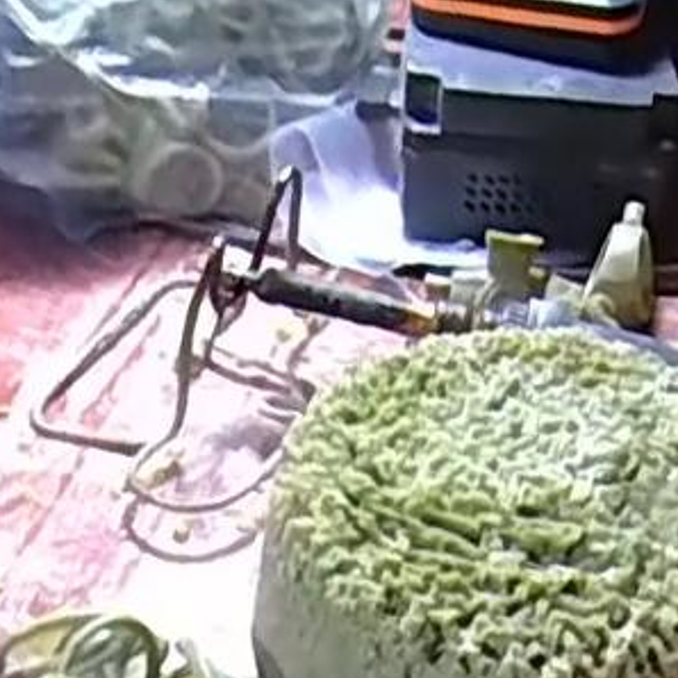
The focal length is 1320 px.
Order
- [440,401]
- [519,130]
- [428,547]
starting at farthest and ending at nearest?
[519,130] → [440,401] → [428,547]

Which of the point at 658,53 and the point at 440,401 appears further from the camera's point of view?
the point at 658,53

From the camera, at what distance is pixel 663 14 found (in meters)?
0.39

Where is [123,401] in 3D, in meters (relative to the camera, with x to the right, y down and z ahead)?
(-0.054, 0.016, 0.342)

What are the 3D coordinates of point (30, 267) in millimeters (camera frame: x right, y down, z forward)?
(-87, -19, 394)

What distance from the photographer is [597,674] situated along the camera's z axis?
218 millimetres

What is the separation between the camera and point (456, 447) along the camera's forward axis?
0.26 m

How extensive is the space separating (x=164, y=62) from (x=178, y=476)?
12.8 cm

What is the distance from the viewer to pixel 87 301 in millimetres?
380

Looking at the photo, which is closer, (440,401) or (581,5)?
(440,401)

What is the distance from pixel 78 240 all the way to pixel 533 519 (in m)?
0.20

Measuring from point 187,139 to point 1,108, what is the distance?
0.05 m

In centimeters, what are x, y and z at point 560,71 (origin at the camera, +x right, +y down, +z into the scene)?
(6.3, -7.5, 37.9)

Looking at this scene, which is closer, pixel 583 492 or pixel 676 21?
pixel 583 492

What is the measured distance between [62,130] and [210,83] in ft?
0.14

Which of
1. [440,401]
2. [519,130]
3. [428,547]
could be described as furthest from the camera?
[519,130]

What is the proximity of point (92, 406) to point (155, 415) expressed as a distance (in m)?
0.02

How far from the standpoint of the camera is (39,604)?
285 mm

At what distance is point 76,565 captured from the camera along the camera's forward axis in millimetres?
294

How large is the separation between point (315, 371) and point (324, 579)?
4.83 inches

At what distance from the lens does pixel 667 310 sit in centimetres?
37.9

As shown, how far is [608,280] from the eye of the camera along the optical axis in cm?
35.8

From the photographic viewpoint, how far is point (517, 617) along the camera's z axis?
0.731ft
